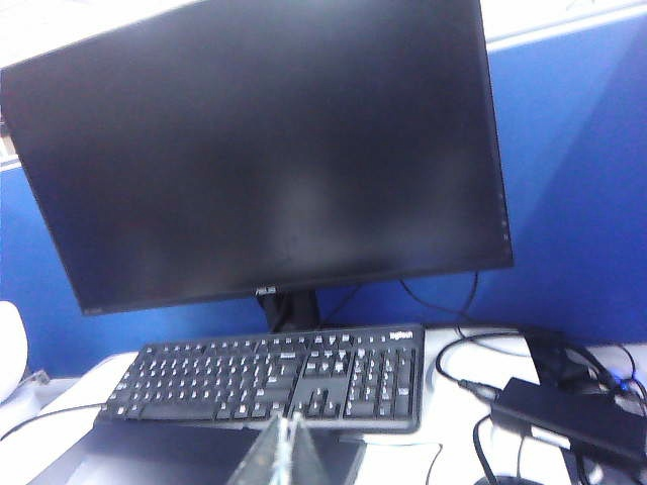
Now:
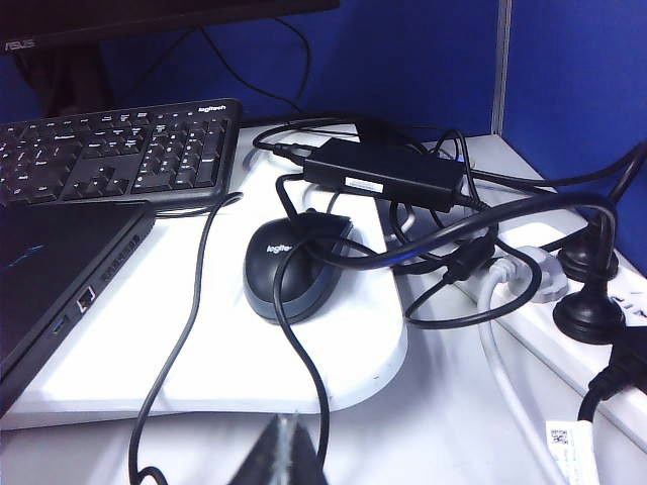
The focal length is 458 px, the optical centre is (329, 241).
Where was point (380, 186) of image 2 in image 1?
[567, 442]
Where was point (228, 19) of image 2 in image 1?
[420, 275]
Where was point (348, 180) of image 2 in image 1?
[534, 430]
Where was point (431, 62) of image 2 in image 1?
[597, 279]
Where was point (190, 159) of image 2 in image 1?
[388, 389]
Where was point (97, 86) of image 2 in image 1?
[310, 310]
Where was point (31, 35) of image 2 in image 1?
[273, 284]
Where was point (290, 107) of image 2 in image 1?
[460, 315]
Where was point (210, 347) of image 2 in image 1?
out of view
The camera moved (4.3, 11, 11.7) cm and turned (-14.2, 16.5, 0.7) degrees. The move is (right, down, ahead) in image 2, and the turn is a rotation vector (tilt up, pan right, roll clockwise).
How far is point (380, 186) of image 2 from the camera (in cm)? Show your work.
Same point in image 1: (567, 442)
Lens distortion: small
With the camera's turn undone = (567, 442) rotated by (14.2, -16.5, -0.7) degrees = (409, 303)
Parallax in y = 303 - 186 = 117 px
Pixels from centre = 303 - 241 = 62 px
Depth = (focal length × move down - pixels from centre × move ahead) / parallax = (458 × 11 - 62 × 11.7) / 117 = (5038 - 725.4) / 117 = 4312.6 / 117 = 36.9 cm
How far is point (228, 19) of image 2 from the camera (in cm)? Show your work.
Same point in image 1: (420, 275)
Lens distortion: small
With the camera's turn undone = (420, 275) rotated by (14.2, -16.5, -0.7) degrees = (286, 160)
Parallax in y = 160 - 19 = 141 px
Pixels from centre = 160 - 241 = -81 px
Depth = (focal length × move down - pixels from centre × move ahead) / parallax = (458 × 11 - (-81) × 11.7) / 141 = (5038 - (-947.7)) / 141 = 5985.7 / 141 = 42.5 cm
